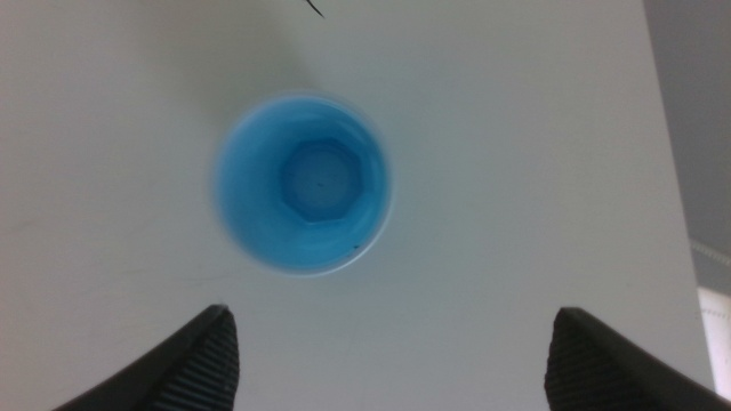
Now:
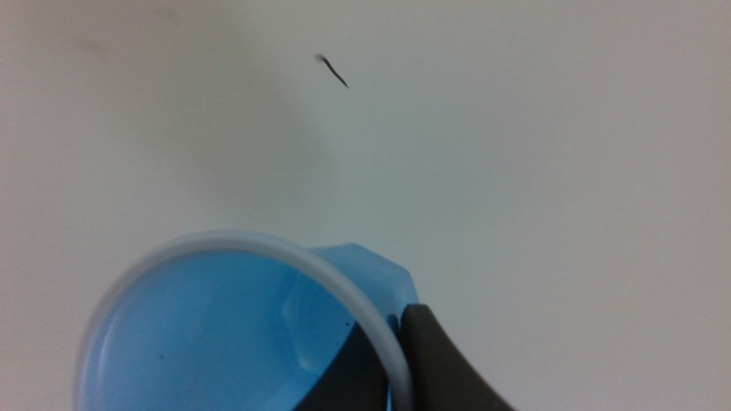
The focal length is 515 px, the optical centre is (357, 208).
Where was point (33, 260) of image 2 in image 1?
[81, 158]
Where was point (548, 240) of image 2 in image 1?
[471, 125]
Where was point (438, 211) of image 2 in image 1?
[389, 107]
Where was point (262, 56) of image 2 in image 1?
out of view
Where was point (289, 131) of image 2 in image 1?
[274, 50]
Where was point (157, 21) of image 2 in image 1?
out of view
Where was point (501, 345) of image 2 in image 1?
[440, 205]
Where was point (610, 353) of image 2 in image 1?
[519, 206]
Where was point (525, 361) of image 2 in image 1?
[458, 216]
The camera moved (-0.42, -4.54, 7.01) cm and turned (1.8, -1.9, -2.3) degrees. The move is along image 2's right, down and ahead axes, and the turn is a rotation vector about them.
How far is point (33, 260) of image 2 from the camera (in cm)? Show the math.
Match in image 1: (81, 158)
Lens distortion: small
Corrected for the turn = (81, 158) rotated by (-1.8, 1.9, 2.3) degrees = (105, 165)
Parallax in y = 165 - 260 = -95 px
Pixels from centre = 165 - 208 = -43 px
Depth = (focal length * move down - pixels from centre * move ahead) / parallax = (515 * (-4.54) - (-43) * 7.01) / (-95) = (-2338.1 - (-301.43)) / (-95) = -2036.67 / (-95) = 21.4 cm
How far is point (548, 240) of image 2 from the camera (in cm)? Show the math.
Match in image 1: (471, 125)
Lens distortion: small
Corrected for the turn = (471, 125) rotated by (-1.8, 1.9, 2.3) degrees = (491, 146)
Parallax in y = 146 - 240 = -94 px
Pixels from centre = 146 - 208 = -62 px
Depth = (focal length * move down - pixels from centre * move ahead) / parallax = (515 * (-4.54) - (-62) * 7.01) / (-94) = (-2338.1 - (-434.62)) / (-94) = -1903.48 / (-94) = 20.2 cm
